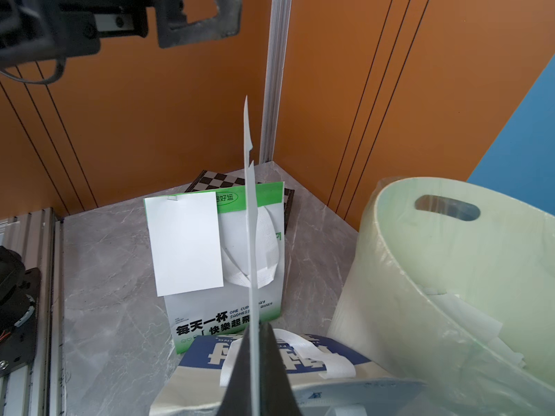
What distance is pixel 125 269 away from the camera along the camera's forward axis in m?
0.51

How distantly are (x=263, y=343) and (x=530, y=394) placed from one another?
0.21m

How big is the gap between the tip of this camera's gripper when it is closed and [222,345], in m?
0.25

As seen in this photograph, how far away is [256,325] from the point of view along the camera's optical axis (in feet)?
0.30

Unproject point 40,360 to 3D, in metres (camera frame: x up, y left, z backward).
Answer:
(-0.238, 0.397, -0.362)

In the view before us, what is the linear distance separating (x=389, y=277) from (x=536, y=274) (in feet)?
0.87

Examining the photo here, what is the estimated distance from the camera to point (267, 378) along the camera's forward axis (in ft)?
0.22

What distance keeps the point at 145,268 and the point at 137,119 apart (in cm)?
39.0

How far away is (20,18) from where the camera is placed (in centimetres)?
9.6

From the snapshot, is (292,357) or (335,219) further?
(335,219)

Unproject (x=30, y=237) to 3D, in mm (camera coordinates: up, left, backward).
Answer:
(-69, 614, -529)

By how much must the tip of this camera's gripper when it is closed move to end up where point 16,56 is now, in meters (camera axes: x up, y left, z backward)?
(0.115, 0.116, -0.003)

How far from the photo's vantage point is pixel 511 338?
0.36m

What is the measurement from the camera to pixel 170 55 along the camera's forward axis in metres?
0.59

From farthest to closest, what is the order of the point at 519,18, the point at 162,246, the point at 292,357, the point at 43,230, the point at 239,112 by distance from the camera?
the point at 239,112
the point at 43,230
the point at 519,18
the point at 162,246
the point at 292,357

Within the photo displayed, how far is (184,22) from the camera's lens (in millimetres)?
155

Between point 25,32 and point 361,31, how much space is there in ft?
2.07

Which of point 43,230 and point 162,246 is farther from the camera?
point 43,230

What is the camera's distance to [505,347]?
1.192 feet

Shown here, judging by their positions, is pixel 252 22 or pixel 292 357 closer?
pixel 292 357

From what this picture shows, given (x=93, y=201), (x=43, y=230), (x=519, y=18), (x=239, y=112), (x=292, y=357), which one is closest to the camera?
(x=292, y=357)

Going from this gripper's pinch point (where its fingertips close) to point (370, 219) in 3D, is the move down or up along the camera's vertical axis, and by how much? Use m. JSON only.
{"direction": "up", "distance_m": 0.036}

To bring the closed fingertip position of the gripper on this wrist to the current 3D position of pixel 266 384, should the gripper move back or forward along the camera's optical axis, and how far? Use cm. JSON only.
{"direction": "back", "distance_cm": 3.1}

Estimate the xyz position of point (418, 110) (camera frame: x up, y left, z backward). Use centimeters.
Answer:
(19.3, -29.4, -51.3)

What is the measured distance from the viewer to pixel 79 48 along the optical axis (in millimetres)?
123

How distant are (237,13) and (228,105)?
2.278ft

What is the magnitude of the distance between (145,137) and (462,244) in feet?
2.55
